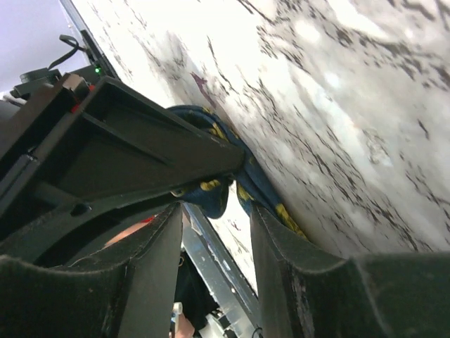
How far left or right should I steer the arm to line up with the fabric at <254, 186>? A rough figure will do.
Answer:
Approximately 2 centimeters to the right.
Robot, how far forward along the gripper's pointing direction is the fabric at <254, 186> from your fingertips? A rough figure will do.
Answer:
It's 1 centimeter.
